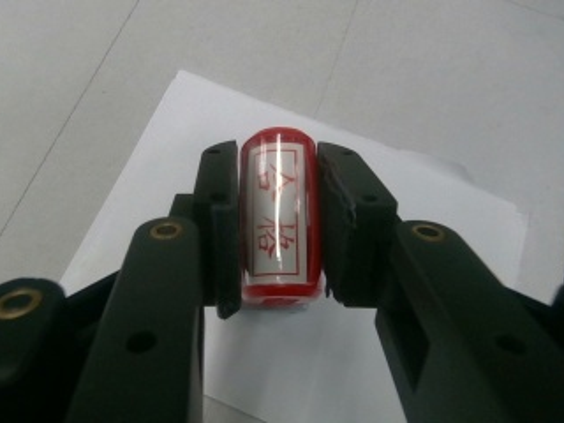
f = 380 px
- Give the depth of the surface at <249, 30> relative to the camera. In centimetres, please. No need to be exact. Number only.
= 16
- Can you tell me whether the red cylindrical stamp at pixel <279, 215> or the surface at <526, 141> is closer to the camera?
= red cylindrical stamp at pixel <279, 215>
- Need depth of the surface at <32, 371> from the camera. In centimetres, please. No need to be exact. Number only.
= 5
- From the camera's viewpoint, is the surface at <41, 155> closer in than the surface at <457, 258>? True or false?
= false
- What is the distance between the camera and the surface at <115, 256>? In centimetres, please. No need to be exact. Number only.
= 13
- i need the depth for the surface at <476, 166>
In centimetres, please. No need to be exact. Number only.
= 16
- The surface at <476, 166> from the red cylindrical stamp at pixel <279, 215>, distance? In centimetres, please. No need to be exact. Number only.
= 10
